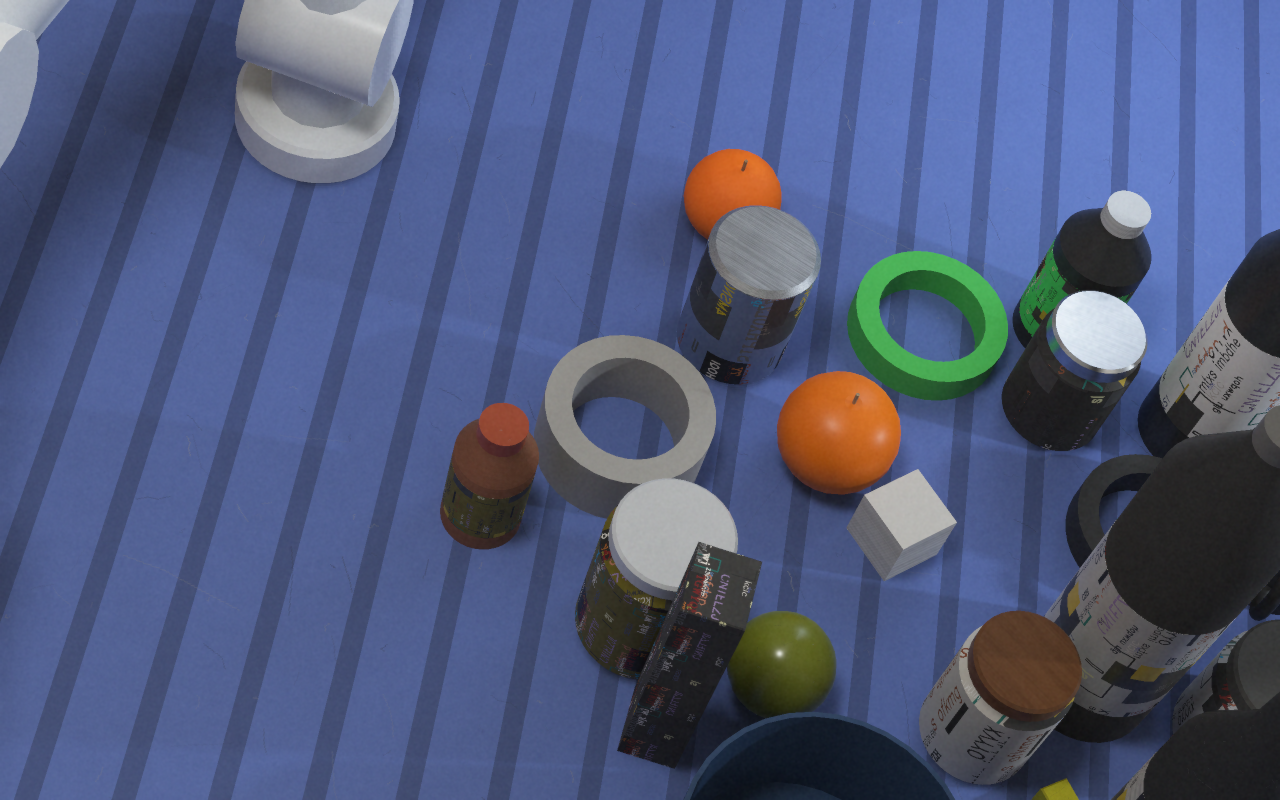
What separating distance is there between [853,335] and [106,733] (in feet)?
1.861

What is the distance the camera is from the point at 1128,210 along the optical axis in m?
1.464

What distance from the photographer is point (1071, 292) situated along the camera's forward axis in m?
1.501

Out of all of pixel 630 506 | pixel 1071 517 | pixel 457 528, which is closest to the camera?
pixel 630 506

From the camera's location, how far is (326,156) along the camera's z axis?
1.502m

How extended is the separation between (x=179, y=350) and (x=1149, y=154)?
0.741 m

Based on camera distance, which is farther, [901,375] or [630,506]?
[901,375]

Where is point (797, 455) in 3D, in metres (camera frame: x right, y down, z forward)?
(0.101, 0.035, 1.430)

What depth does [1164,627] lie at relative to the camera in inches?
50.38

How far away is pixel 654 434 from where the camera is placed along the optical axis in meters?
1.472

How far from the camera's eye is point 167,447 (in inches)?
55.08

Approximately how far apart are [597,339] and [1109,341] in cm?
33.3

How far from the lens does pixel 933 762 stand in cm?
138.3

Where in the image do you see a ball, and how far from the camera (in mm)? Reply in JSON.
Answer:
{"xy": [782, 665], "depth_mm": 1327}

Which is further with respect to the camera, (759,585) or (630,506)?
(759,585)

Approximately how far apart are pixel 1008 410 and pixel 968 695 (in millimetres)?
274

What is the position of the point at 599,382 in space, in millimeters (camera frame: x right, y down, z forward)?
(-26, -11, 1460)

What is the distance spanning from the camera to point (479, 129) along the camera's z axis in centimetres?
158.0
